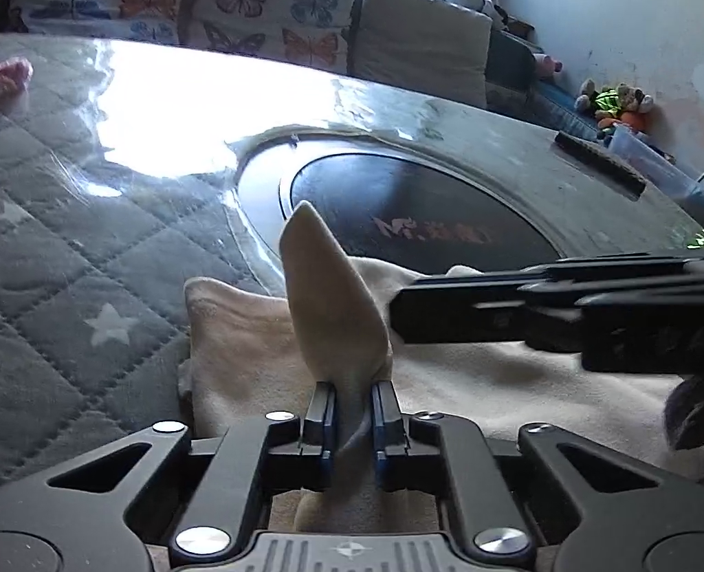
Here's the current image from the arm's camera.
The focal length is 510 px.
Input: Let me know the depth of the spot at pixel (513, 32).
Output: 242.4 cm.
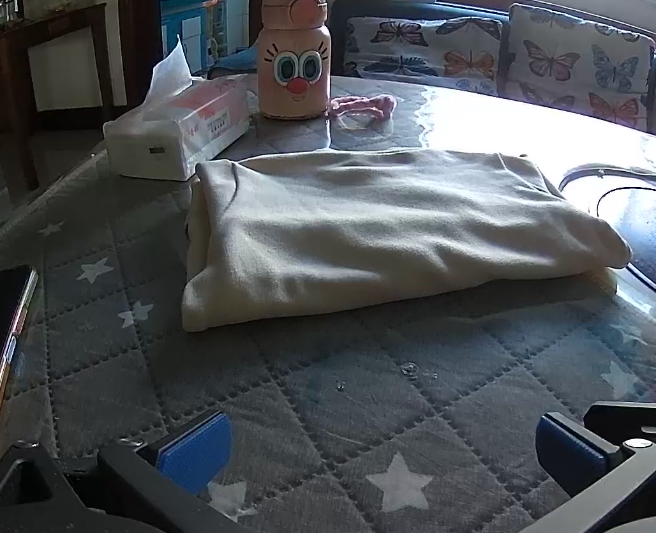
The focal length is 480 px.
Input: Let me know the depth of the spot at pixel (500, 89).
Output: 168.2 cm.
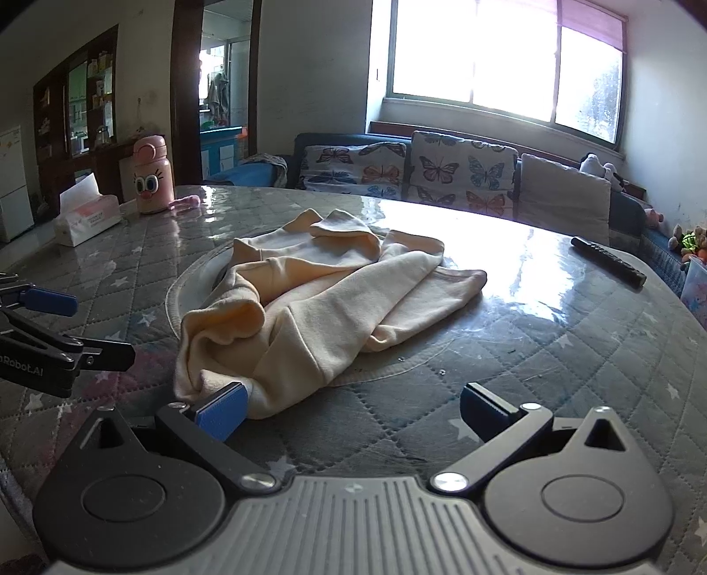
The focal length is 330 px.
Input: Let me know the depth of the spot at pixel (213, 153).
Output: 296.8 cm.
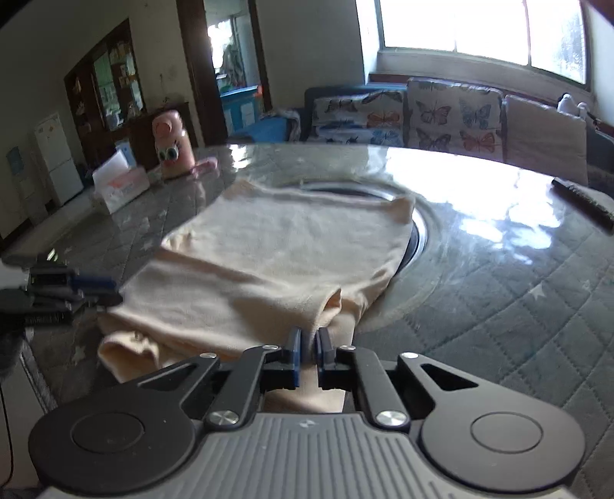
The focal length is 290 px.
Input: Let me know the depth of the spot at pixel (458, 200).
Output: 36.7 cm.
